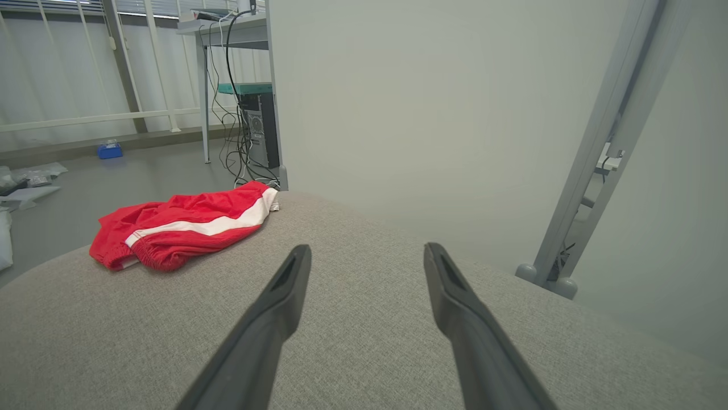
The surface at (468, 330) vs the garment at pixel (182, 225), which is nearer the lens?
It looks like the surface at (468, 330) is nearer.

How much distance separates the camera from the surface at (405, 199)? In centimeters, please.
The depth is 77.5cm.

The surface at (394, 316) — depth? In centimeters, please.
I'd estimate 27.1cm.

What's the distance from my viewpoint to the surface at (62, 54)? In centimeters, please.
Roughly 179.5cm.

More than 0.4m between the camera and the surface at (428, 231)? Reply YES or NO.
YES

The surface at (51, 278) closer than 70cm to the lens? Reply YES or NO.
YES

